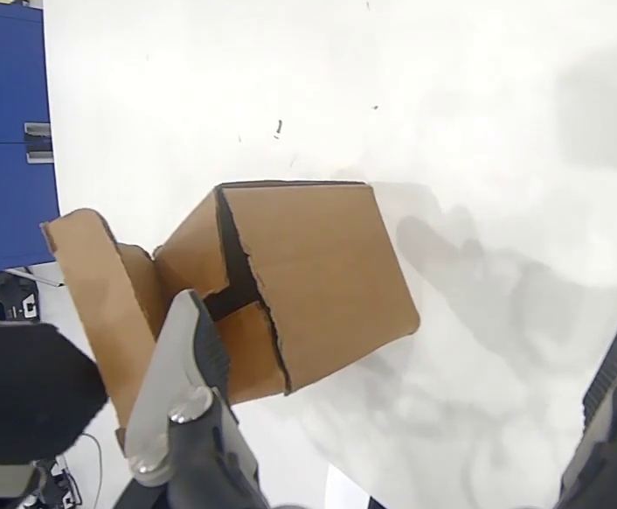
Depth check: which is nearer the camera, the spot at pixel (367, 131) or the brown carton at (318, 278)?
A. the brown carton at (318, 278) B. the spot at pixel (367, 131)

A.

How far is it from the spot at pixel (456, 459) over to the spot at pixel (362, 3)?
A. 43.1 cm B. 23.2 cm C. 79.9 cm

B.

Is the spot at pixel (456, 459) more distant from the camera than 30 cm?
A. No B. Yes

A.

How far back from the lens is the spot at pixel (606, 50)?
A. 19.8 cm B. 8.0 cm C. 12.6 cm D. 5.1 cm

C.

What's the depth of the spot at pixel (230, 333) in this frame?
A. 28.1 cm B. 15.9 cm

B.

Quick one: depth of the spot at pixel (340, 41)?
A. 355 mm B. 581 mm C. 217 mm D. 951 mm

C.

